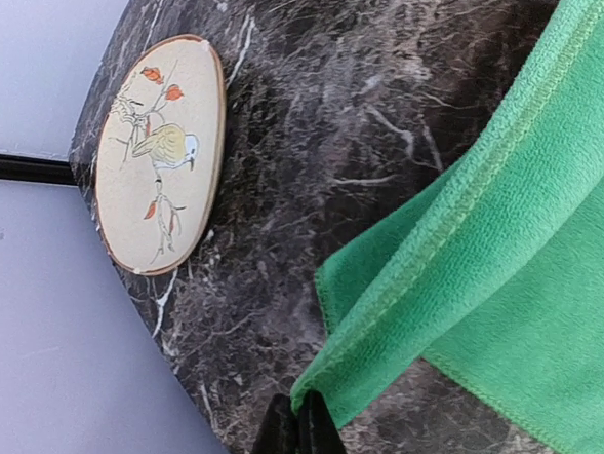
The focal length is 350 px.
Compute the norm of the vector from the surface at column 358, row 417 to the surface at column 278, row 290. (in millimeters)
~90 mm
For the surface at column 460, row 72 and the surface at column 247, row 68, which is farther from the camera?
The surface at column 247, row 68, by depth.
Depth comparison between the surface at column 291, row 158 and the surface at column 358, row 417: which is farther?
The farther one is the surface at column 291, row 158.
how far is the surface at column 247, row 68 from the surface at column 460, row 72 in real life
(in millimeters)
Looks like 147 mm.
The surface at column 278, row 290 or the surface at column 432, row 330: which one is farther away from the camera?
I think the surface at column 278, row 290.
